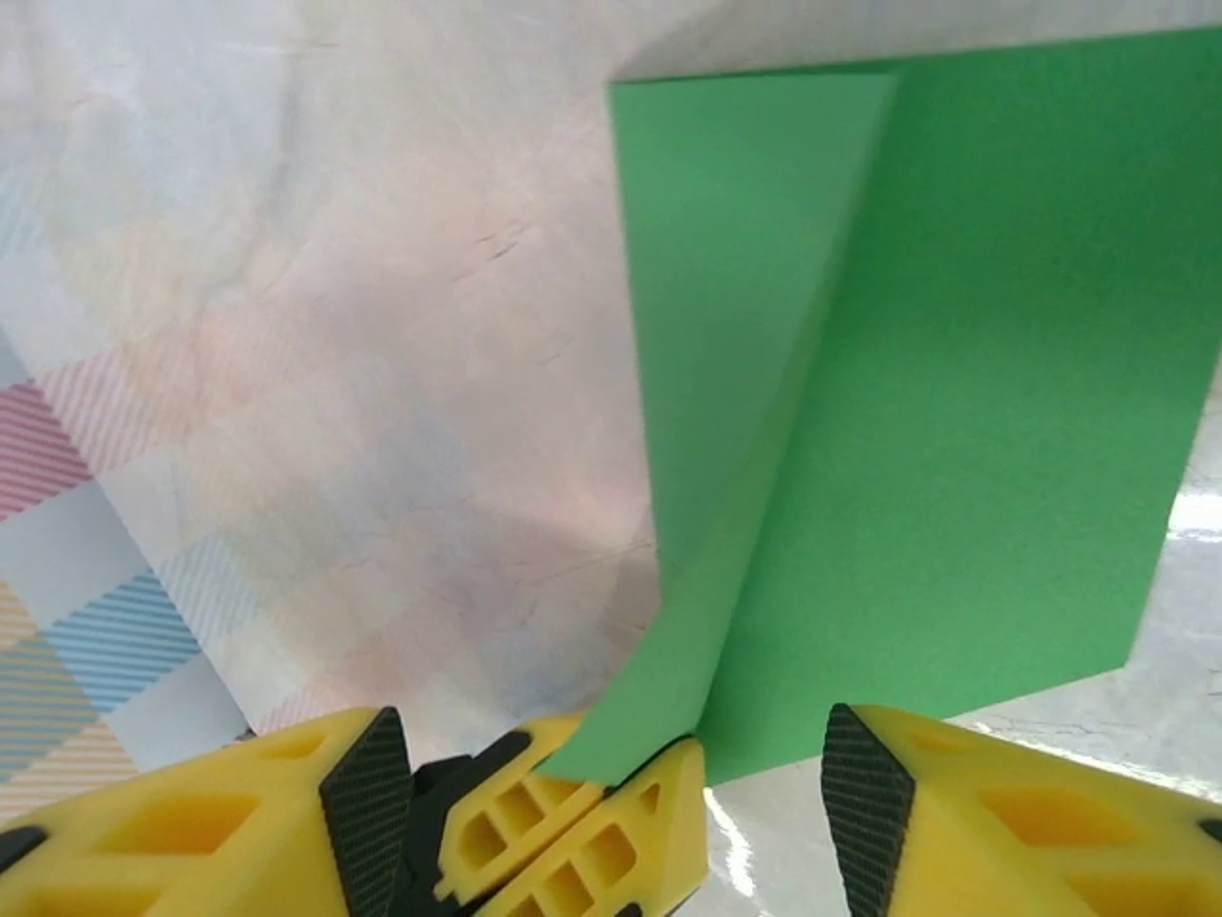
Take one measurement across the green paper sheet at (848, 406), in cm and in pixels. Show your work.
Physical span ≈ 9.8 cm
Edges: (644, 406), (1200, 406)
Apparent span = 1200 − 644 = 556 px
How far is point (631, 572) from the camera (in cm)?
20.3
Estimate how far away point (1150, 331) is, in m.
0.103
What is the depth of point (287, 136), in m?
0.204
